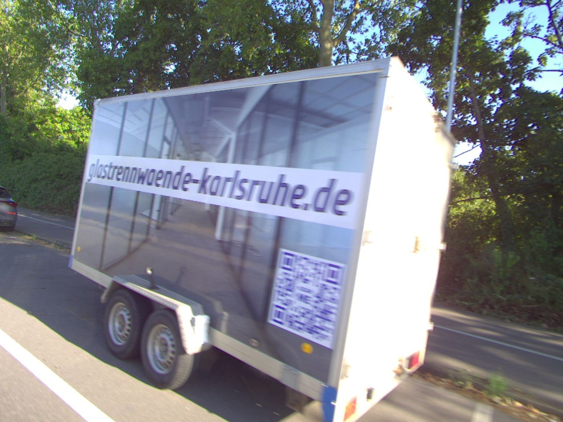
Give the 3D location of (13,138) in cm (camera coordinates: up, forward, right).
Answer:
(489, 2498, -1870)

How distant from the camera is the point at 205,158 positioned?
3.13m

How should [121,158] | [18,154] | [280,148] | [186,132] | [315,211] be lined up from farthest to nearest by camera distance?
1. [18,154]
2. [121,158]
3. [186,132]
4. [280,148]
5. [315,211]

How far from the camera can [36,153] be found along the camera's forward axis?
22893mm

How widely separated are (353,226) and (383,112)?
2.32 ft

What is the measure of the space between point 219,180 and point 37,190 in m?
20.9

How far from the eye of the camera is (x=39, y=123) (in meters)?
30.3

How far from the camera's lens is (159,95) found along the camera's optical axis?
12.1 feet

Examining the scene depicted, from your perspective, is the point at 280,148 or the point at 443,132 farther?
the point at 443,132

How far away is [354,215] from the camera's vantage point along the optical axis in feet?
7.29

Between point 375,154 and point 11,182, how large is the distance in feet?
85.1

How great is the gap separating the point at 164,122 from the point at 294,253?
2081 millimetres

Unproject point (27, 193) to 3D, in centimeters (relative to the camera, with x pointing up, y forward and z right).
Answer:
(93, 2026, -1444)

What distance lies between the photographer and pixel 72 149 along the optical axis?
1058 inches

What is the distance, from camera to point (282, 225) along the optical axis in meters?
2.54

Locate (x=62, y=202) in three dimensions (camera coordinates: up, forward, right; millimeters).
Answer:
(383, 17541, -10830)

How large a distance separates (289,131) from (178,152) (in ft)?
4.35

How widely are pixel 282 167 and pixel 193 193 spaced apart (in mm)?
1022

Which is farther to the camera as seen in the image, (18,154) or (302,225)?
(18,154)

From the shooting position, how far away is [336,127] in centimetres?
233

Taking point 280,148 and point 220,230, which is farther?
point 220,230

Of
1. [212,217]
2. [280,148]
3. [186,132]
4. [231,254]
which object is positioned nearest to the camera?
[280,148]

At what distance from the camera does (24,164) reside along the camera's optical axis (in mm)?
23187
